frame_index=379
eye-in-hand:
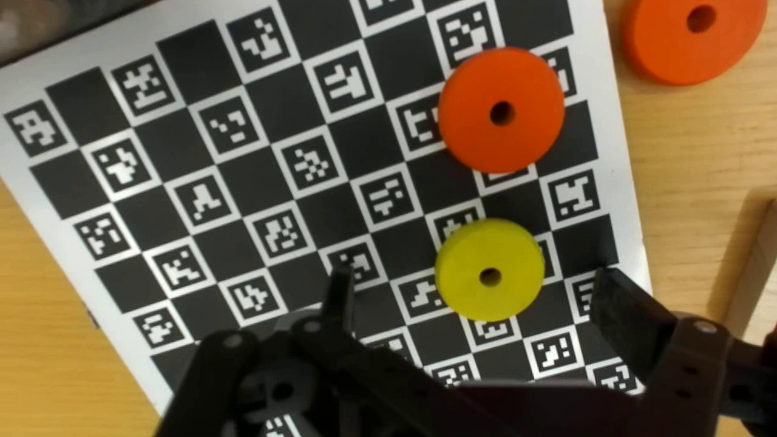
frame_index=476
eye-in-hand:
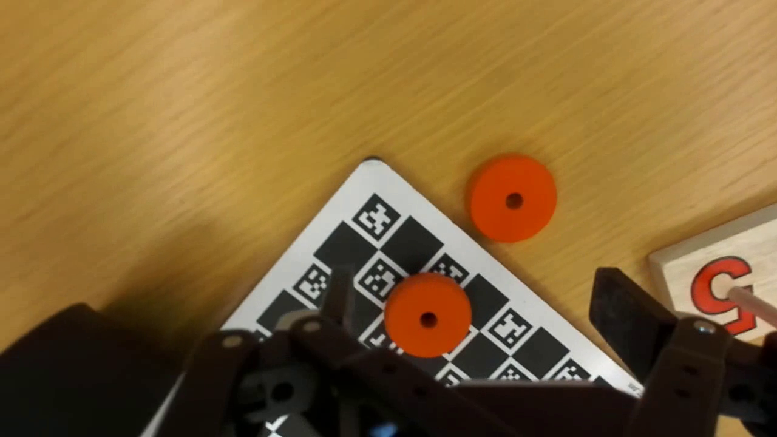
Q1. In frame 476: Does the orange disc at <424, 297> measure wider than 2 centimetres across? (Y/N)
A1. Y

